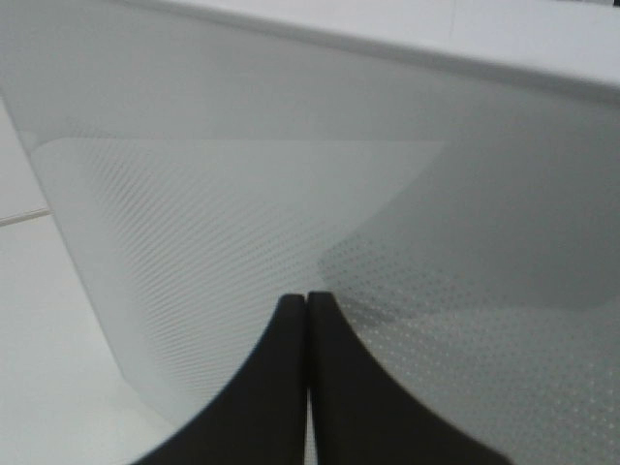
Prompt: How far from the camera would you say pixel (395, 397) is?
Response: 0.074 metres.

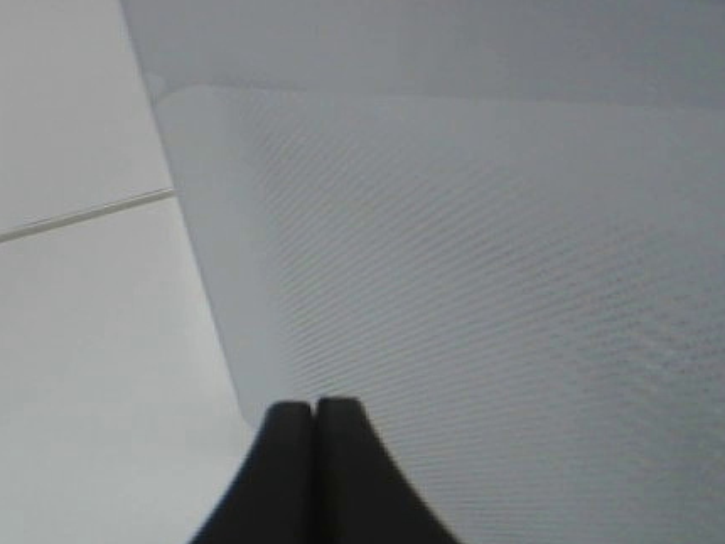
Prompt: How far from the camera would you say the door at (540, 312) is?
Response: 0.184 metres.

